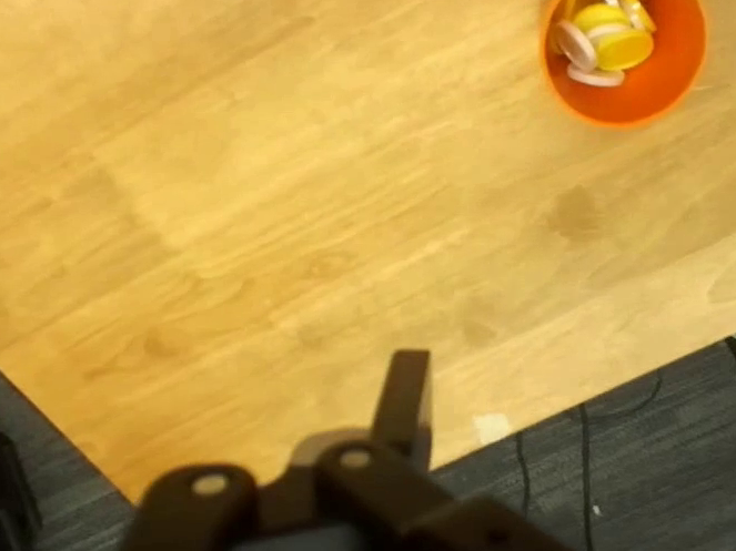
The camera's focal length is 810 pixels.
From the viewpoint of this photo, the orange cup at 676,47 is 384 millimeters away.
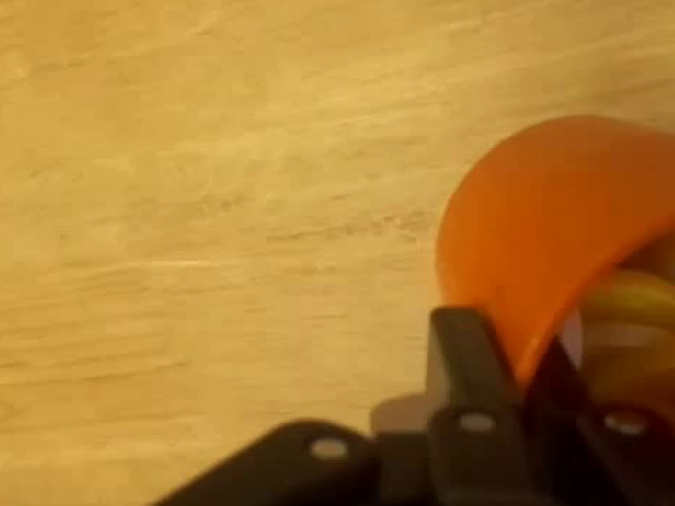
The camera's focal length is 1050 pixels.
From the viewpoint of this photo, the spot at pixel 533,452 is 128 millimeters away.
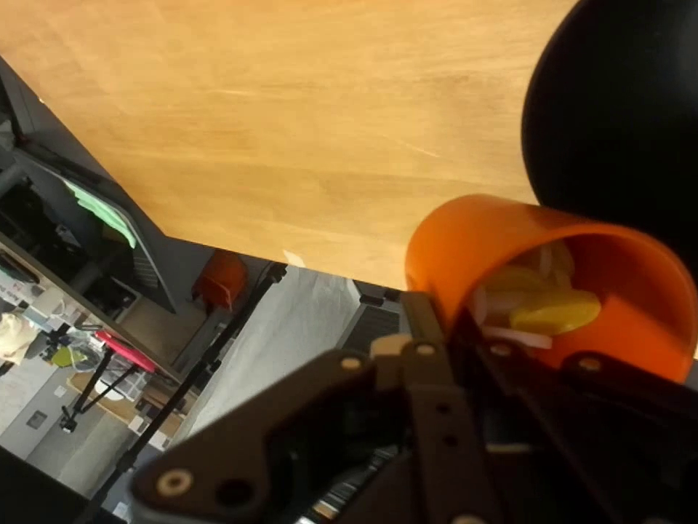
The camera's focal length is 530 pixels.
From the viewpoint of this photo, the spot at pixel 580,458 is 86 millimeters away.
